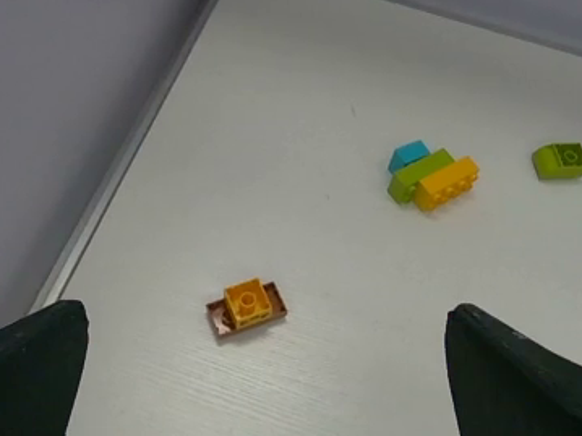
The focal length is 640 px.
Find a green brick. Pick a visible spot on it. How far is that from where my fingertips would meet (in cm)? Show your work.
Where the fingertips would meet: pixel (261, 315), depth ≈ 14.9 cm
Green brick: pixel (406, 180), depth ≈ 60.5 cm
Forward = object depth − fingertip depth = 60.5 − 14.9 = 45.6 cm
Right of the fingertips ≈ 12.1 cm
Down from the fingertips ≈ -7.7 cm
Total distance = √(forward² + right² + down²) = √(45.6² + 12.1² + (-7.7)²) = 47.8 cm
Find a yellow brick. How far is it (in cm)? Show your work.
Location: (451, 180)
Edge pixels: (416, 200), (477, 167)
Size in the image = √((477 − 416)² + (200 − 167)²) = 69 px
Physical size ≈ 7.0 cm
Distance = focal length × physical size / size in the image = 640 × 7.0 / 69 = 64.9 cm
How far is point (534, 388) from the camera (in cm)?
9.5
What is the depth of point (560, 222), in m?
0.634
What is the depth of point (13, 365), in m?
0.111
